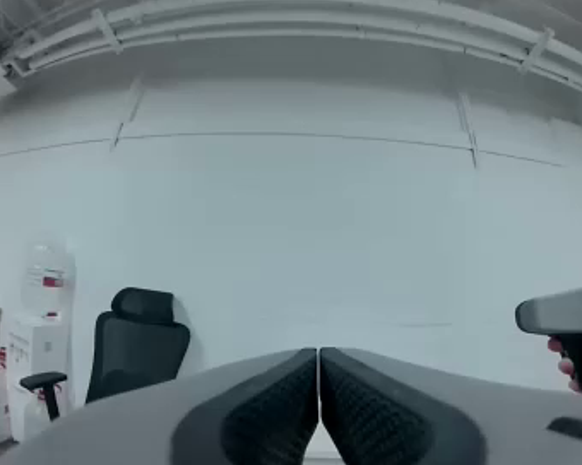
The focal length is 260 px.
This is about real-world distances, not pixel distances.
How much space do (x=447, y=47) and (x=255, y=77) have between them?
132.3 cm

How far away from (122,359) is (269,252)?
953 millimetres

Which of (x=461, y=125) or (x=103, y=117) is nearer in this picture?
(x=461, y=125)

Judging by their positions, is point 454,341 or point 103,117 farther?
point 103,117

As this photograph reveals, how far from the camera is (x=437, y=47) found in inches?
49.61

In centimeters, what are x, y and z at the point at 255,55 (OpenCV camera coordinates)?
(-29.5, -136.5, 176.4)

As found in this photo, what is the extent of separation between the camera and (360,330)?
1.23 metres

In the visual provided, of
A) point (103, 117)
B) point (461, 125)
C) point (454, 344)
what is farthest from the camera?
point (103, 117)

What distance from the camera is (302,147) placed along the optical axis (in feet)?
4.96

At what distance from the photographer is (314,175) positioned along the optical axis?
1.46m

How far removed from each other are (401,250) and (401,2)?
4.631 feet

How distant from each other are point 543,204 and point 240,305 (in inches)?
80.80

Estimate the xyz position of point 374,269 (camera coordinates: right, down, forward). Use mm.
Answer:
(433, 196, 1303)

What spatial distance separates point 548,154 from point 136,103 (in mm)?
3201

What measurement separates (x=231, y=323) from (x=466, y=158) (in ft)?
5.67

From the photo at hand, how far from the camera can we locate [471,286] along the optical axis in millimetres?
1225

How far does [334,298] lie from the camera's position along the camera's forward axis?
128.6 cm

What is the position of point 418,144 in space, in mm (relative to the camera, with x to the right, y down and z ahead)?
(799, -561, 1462)

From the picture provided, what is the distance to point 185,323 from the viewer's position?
131.6 cm

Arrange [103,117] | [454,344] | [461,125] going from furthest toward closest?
[103,117]
[461,125]
[454,344]

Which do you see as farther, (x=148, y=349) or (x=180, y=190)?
(x=180, y=190)

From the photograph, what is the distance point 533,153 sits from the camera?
138.0cm

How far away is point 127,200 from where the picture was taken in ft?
5.03
